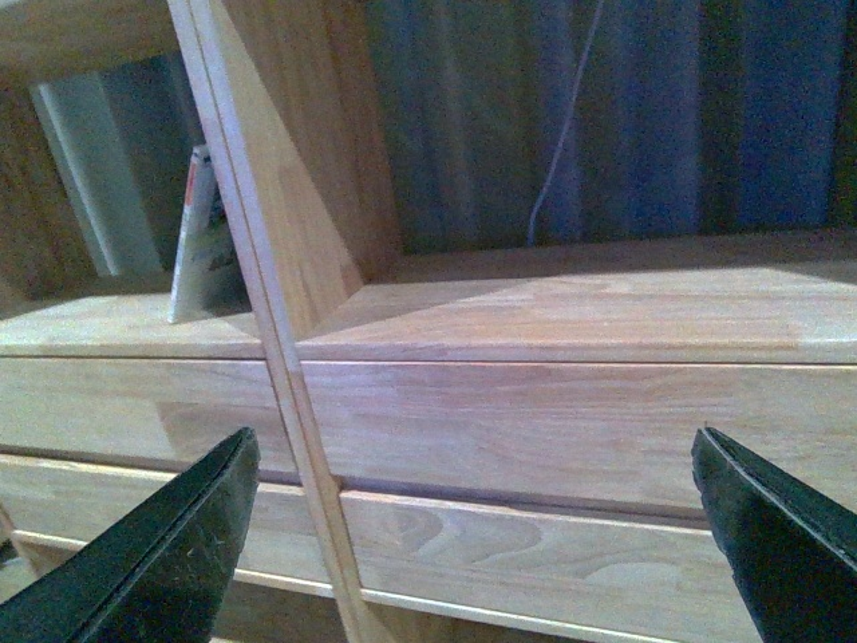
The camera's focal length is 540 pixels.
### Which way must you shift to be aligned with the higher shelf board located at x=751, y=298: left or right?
Right

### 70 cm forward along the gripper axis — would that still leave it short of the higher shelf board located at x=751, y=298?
Nope

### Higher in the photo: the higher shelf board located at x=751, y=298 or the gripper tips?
The higher shelf board located at x=751, y=298

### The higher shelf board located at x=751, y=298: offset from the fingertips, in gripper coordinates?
25.5 cm to the right, then 12.6 cm down, then 31.1 cm forward

